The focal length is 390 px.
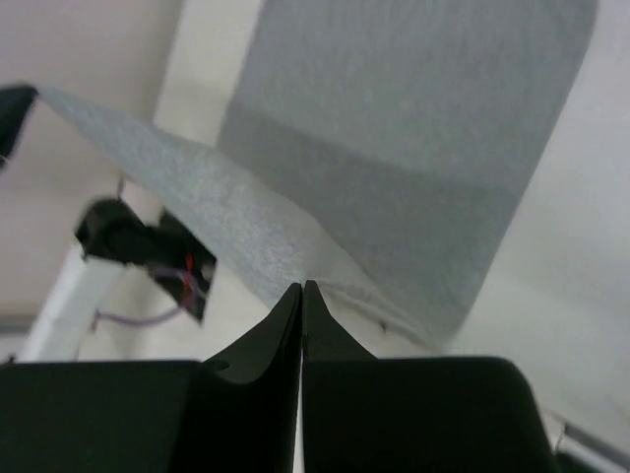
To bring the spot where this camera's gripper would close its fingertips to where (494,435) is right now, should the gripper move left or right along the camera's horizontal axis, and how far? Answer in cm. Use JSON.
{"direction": "right", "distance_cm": 1.9}

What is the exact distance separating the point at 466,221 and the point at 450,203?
21mm

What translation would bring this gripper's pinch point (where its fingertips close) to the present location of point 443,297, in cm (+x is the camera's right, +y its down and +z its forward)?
(10.9, 2.8, 16.8)

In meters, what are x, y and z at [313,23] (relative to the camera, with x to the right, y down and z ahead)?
(-0.004, -0.262, 0.465)

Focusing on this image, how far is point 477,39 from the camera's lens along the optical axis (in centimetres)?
32.4

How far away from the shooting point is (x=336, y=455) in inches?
1.14

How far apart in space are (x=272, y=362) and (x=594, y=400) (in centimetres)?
26.1

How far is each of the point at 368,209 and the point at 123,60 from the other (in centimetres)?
63.4

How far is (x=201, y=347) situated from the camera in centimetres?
52.6

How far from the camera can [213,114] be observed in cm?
59.3

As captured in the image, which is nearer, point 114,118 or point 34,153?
point 114,118

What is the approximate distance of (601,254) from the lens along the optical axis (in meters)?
0.249

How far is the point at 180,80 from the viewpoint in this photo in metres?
0.683

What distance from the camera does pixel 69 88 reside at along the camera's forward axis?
0.687m

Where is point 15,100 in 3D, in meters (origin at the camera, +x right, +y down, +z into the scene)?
(-0.308, -0.143, 0.391)

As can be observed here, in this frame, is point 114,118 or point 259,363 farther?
point 114,118

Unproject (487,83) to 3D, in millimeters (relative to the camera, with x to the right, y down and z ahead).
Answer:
(140, -128, 314)

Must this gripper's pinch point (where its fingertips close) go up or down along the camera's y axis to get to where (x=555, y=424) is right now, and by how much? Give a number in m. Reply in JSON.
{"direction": "down", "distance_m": 0.103}

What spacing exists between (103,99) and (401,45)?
1.991ft

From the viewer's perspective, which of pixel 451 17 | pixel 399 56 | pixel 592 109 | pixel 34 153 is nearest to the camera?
pixel 592 109

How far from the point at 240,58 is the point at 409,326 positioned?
1.481ft

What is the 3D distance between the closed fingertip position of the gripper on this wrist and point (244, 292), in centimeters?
34.4

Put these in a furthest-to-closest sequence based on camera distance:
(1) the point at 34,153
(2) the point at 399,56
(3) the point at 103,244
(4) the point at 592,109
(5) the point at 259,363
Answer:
(1) the point at 34,153 → (3) the point at 103,244 → (2) the point at 399,56 → (4) the point at 592,109 → (5) the point at 259,363

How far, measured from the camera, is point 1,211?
66.8cm

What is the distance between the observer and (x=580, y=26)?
274 millimetres

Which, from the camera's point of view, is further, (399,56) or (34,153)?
(34,153)

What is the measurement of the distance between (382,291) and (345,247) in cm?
6.2
